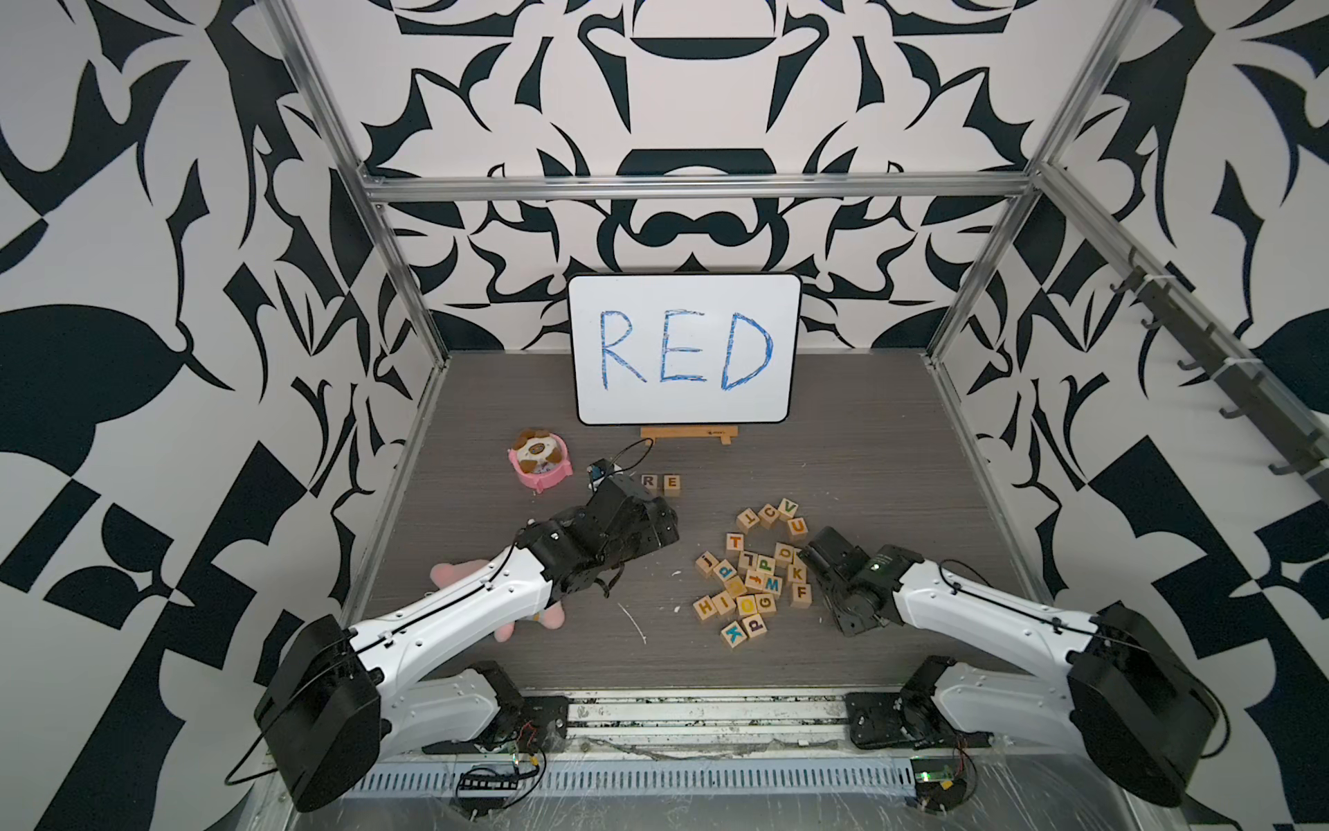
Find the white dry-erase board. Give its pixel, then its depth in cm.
(646, 347), 97.1 cm
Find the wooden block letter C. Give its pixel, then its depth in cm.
(769, 514), 93.8 cm
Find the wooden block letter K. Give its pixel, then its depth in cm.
(734, 633), 81.1 cm
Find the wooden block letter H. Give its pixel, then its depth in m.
(704, 606), 0.840 m
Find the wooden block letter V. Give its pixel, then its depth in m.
(787, 510), 0.948 m
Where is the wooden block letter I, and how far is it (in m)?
(724, 603), 0.842 m
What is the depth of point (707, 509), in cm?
97.7
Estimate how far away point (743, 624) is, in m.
0.823
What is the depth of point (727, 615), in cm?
84.5
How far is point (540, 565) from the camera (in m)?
0.553
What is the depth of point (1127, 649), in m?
0.468
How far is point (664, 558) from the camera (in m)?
0.912
